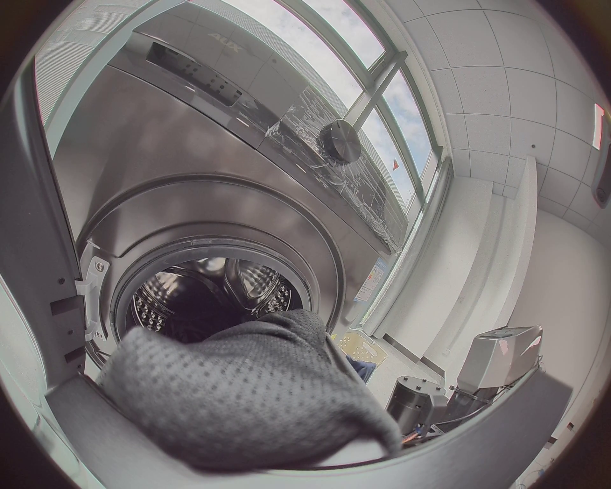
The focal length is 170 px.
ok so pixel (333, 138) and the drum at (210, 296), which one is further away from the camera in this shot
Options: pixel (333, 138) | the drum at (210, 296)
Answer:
the drum at (210, 296)
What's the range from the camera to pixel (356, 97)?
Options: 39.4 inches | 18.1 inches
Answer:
39.4 inches
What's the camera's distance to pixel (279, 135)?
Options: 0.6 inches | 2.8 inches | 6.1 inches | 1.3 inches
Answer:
6.1 inches
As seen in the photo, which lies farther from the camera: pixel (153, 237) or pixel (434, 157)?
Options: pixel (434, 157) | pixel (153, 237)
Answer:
pixel (434, 157)
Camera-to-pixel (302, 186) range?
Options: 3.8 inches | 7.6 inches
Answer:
7.6 inches
